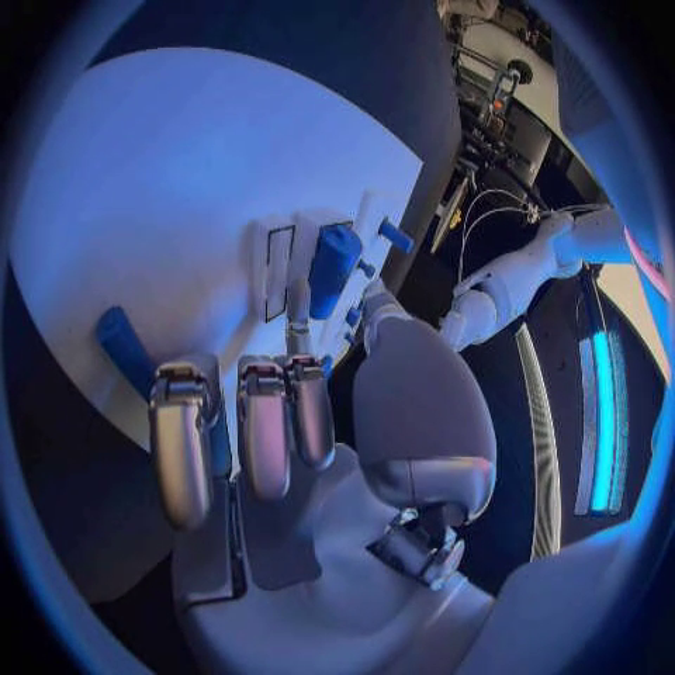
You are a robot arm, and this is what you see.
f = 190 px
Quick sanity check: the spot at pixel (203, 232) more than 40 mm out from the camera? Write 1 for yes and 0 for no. 1
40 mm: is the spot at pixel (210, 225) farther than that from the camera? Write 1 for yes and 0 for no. 1
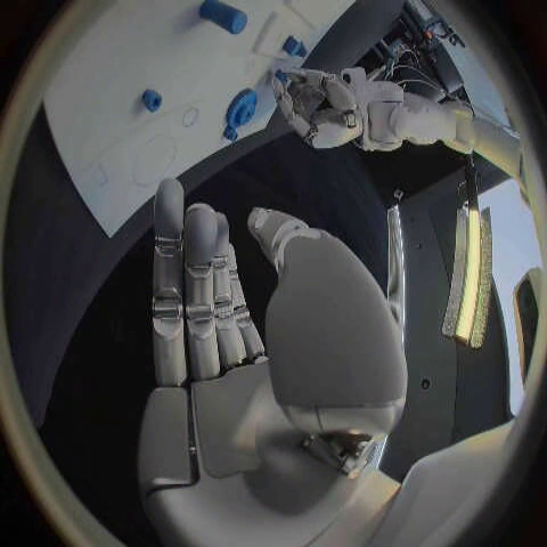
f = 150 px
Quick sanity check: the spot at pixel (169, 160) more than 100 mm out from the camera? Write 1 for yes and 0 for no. 1
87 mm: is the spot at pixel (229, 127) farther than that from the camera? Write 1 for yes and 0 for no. 1
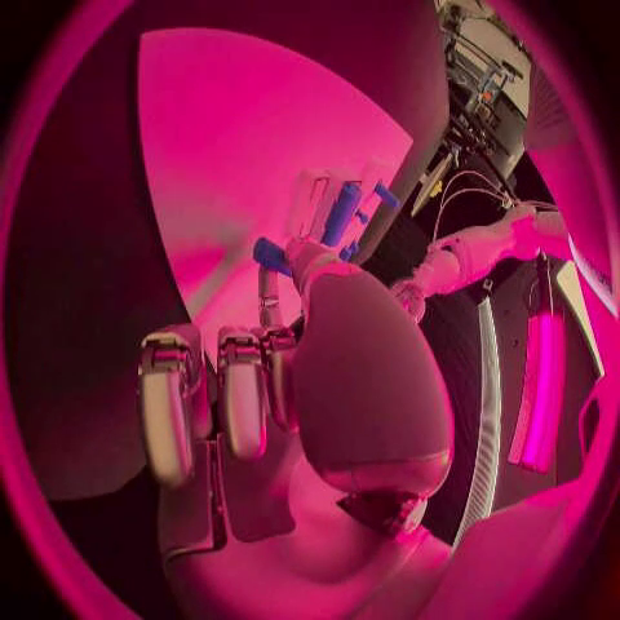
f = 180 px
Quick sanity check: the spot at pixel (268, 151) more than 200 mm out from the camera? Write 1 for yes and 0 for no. 0
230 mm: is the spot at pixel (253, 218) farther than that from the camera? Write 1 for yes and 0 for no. 0
